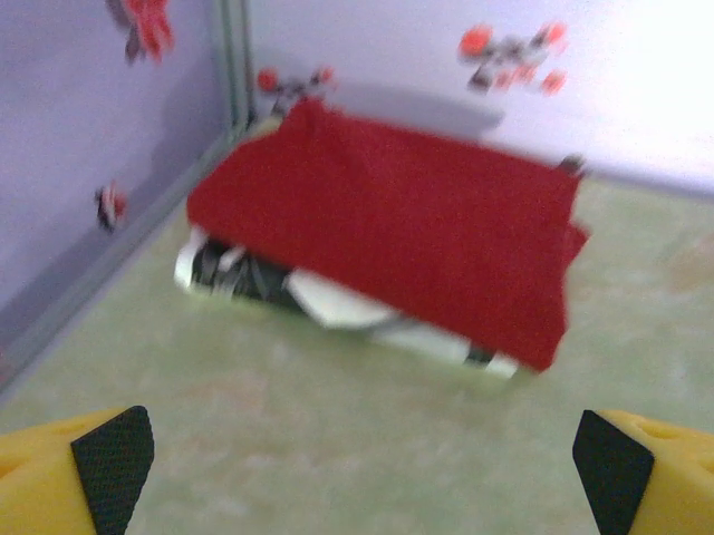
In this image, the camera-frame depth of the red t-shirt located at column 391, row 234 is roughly 11.6 inches.
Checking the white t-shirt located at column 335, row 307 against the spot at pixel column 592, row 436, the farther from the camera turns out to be the white t-shirt located at column 335, row 307.
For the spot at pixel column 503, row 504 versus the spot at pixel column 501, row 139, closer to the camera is the spot at pixel column 503, row 504.
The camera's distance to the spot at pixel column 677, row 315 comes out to 13.1 inches.
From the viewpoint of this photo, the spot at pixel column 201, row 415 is 9.6 inches away.
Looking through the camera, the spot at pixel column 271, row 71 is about 20.5 inches away.
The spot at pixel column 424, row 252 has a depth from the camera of 11.3 inches.
